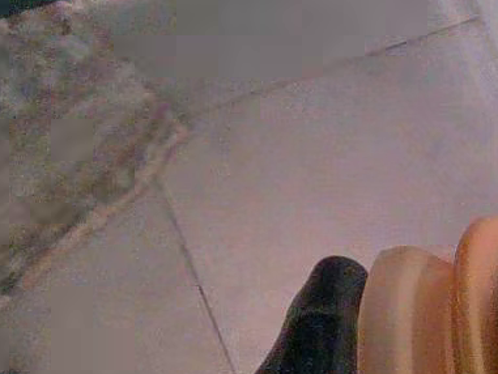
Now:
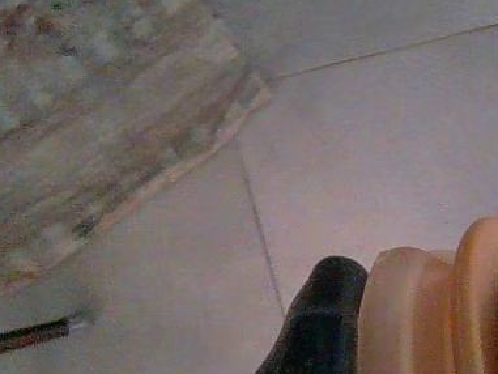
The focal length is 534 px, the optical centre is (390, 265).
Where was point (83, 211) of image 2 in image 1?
[2, 268]
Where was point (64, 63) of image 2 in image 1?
out of view
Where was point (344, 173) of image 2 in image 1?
[271, 202]
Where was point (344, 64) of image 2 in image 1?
[259, 95]
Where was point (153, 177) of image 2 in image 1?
[75, 226]
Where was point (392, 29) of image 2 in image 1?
[304, 57]
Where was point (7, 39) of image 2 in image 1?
out of view
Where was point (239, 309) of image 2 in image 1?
[178, 350]
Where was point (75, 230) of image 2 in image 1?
out of view
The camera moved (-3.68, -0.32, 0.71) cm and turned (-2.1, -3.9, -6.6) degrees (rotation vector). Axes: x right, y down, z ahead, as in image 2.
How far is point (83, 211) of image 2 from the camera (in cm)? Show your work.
In image 1: (2, 268)
Lens distortion: small
With the camera's turn undone = (2, 268) rotated by (2.1, 3.9, 6.6) degrees = (57, 208)
Shift in x = 57 - 83 = -26 px
Pixels from centre = 57 - 390 = -333 px
Depth = (focal length * move right - pixels from centre * move ahead) / shift = (534 * (-3.68) - (-333) * 0.71) / (-26) = (-1965.12 - (-236.43)) / (-26) = -1728.69 / (-26) = 66.5 cm
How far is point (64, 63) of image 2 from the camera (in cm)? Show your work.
In image 1: out of view, so can't triangulate
Estimated depth: about 67.2 cm
